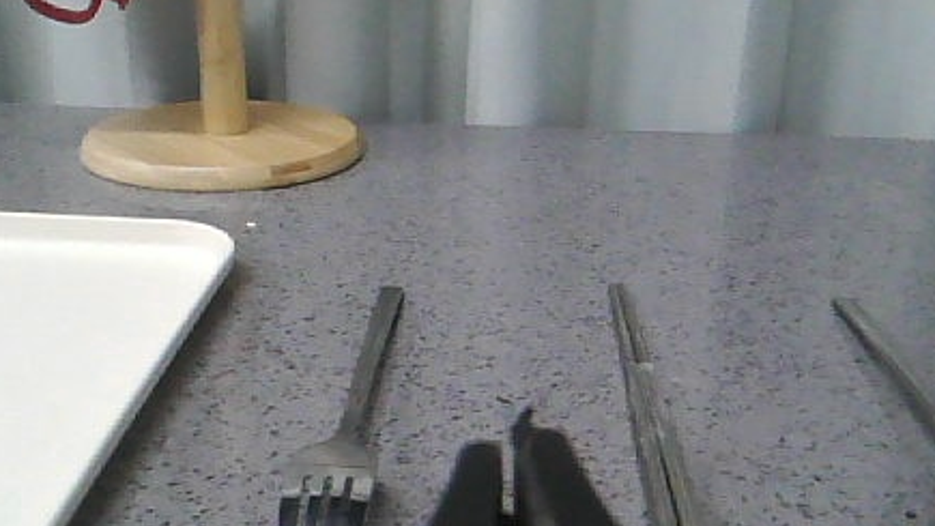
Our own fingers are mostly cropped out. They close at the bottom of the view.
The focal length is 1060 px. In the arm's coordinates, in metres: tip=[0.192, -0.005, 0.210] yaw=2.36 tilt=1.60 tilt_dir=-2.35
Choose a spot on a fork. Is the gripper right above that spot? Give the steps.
Fork: at (327, 475)
Going straight down, the gripper lands: below the picture
Error right in the picture ≈ -0.053 m
Error up in the picture ≈ 0.161 m
Picture right, in the arm's axes = (cos(yaw), sin(yaw)) = (cos(2.36), sin(2.36)) = (-0.710, 0.704)
Picture up, in the arm's axes = (-sin(yaw), cos(yaw)) = (-0.704, -0.710)
Move = error right · picture right + error up · picture up = -0.053 · (-0.710, 0.704) + 0.161 · (-0.704, -0.710) = (-0.076, -0.152) m
New position = tip + move = (0.192, -0.005) + (-0.076, -0.152) = (0.116, -0.157) m
Distance to move = √((-0.076)² + (-0.152)²) = 0.170 m
Lined up (within 0.02 m)? 0.170 ≥ 0.02, so no
